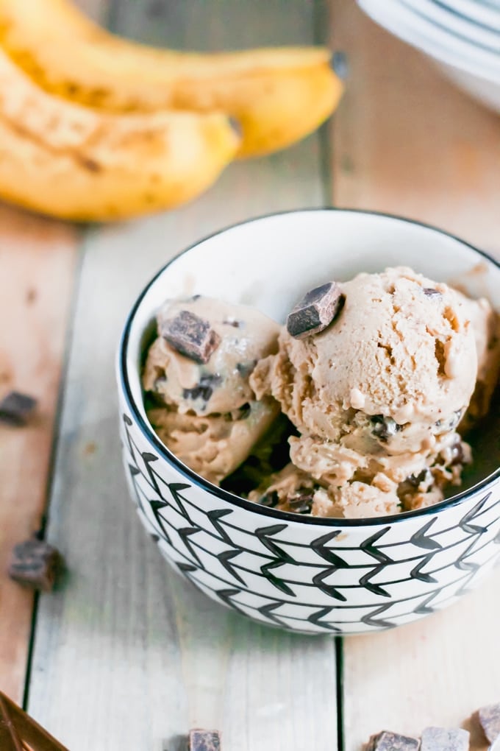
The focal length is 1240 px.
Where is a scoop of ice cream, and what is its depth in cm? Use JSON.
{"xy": [379, 393], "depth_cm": 32.9}
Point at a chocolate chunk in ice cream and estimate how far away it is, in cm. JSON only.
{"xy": [190, 336], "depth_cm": 35.0}
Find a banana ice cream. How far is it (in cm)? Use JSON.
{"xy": [208, 383], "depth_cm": 35.5}
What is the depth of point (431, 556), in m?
0.322
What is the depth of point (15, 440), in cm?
42.6
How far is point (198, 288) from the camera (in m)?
0.380
